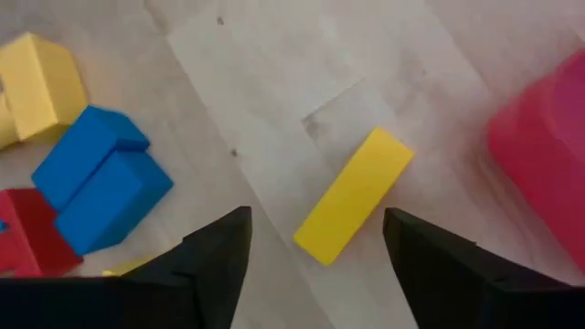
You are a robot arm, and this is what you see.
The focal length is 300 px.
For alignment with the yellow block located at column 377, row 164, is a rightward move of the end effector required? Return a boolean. true
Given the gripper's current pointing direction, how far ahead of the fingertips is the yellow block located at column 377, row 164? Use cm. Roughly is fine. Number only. 4
